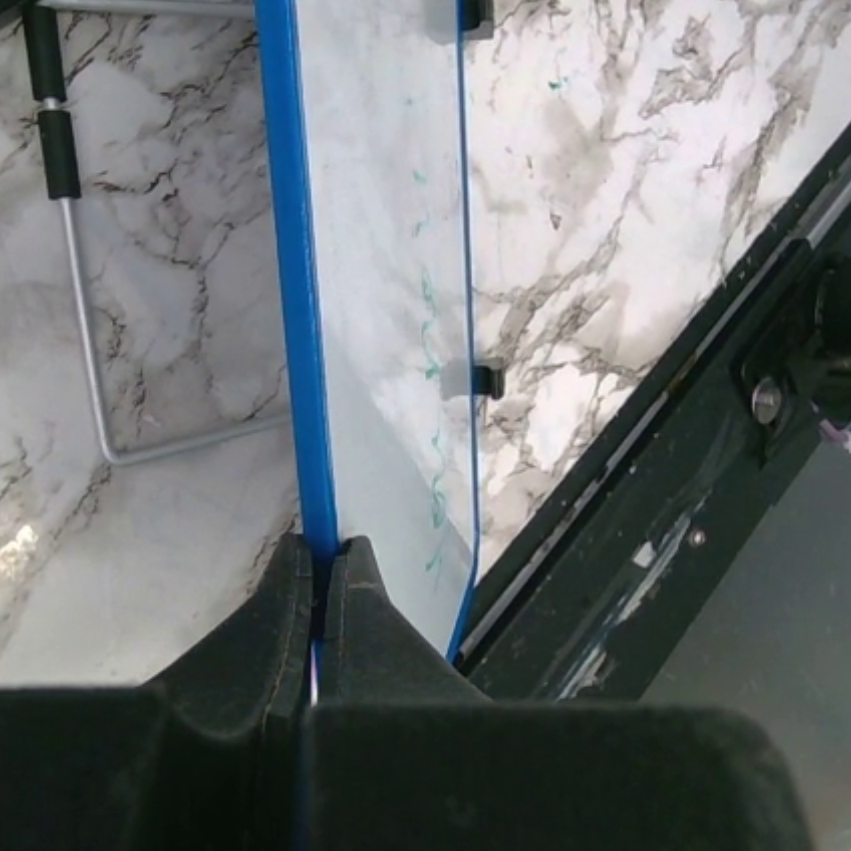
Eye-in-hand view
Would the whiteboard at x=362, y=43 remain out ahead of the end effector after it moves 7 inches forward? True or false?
false
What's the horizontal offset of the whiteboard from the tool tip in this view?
0.2 inches to the right
